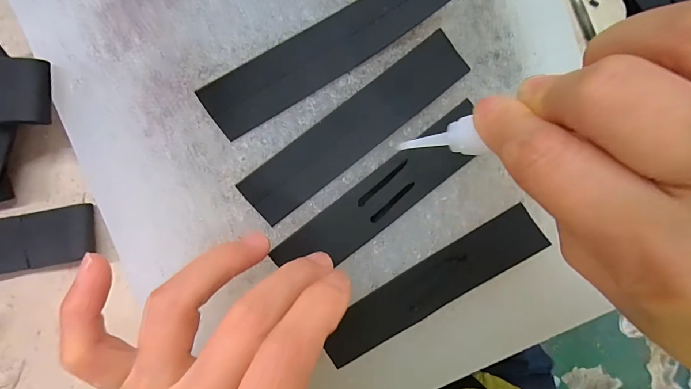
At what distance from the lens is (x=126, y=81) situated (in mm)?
157

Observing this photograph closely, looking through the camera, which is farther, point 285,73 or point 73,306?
point 285,73

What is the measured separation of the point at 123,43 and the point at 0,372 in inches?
6.71

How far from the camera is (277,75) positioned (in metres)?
0.162

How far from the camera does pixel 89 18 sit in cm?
15.4

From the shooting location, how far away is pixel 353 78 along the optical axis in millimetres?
171

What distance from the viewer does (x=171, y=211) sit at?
0.161m

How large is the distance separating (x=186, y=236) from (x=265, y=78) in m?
0.083

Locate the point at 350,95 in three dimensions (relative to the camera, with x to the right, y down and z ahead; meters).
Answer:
(0.002, -0.049, 0.171)

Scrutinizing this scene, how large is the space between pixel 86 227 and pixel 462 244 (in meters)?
0.187

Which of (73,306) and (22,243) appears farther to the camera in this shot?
(22,243)

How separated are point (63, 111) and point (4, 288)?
0.309ft

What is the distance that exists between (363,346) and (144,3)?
19.4 centimetres

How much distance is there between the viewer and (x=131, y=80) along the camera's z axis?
0.517 feet

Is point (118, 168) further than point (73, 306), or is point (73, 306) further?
point (118, 168)

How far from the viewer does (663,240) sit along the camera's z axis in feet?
0.240

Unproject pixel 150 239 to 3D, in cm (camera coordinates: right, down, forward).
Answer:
(-9.1, 2.1, 16.0)

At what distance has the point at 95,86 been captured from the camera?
0.509ft

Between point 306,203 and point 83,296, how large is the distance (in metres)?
0.092

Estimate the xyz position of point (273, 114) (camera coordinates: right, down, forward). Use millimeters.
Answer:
(-34, -39, 166)

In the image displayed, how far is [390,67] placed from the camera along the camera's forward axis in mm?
173
